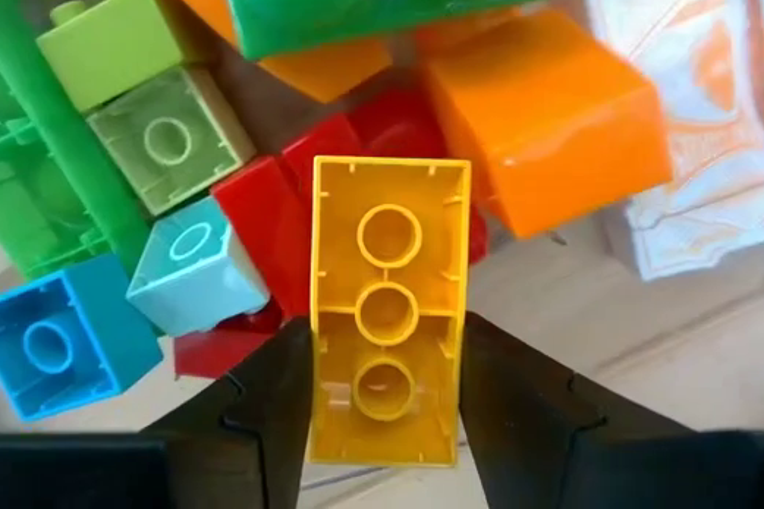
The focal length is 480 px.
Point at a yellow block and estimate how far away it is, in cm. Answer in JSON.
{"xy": [390, 201], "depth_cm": 9.9}
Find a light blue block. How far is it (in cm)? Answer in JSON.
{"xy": [68, 341], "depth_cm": 12.0}
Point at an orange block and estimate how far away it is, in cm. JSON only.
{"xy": [550, 113], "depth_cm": 9.8}
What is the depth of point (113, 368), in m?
0.116
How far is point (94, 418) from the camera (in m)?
0.206
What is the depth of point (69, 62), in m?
0.117
